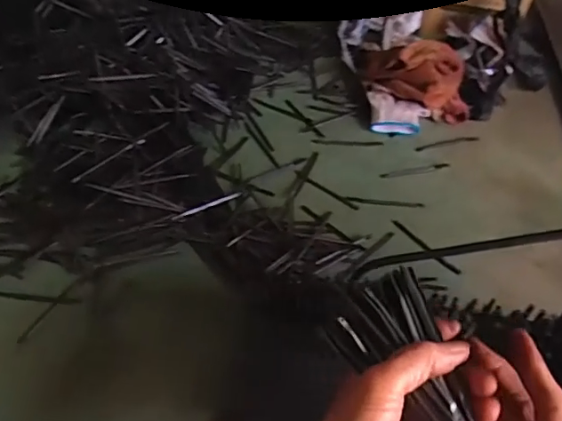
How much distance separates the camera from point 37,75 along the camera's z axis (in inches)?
27.43

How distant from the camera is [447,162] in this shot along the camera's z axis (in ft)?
2.417

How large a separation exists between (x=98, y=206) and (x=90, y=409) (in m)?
0.245

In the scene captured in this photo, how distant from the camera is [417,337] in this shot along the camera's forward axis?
0.315 metres

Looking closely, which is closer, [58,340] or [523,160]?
[58,340]

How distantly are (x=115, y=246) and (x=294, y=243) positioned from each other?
0.717ft

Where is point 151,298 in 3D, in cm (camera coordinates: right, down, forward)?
(-14.6, 10.0, 56.2)

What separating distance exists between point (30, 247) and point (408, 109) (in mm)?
569

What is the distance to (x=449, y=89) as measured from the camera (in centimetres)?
77.6

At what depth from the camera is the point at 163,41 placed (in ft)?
2.663

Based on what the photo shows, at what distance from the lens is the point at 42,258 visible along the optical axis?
59.2 centimetres

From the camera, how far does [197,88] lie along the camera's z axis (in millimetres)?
748

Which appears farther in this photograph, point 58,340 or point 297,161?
point 297,161

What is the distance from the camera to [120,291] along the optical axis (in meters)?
0.569

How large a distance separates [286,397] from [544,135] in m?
0.594

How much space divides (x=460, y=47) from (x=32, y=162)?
72.8 cm

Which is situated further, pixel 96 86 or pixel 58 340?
pixel 96 86

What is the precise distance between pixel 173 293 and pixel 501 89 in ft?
2.157

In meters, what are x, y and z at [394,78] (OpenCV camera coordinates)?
(0.179, -0.208, 0.785)

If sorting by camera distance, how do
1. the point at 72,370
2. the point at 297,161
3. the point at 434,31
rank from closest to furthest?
the point at 72,370
the point at 297,161
the point at 434,31

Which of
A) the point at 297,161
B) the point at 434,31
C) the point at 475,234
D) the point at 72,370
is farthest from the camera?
the point at 434,31

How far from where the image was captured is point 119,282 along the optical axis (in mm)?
575

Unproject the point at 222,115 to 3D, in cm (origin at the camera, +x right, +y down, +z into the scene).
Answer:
(-9.0, -14.6, 76.6)
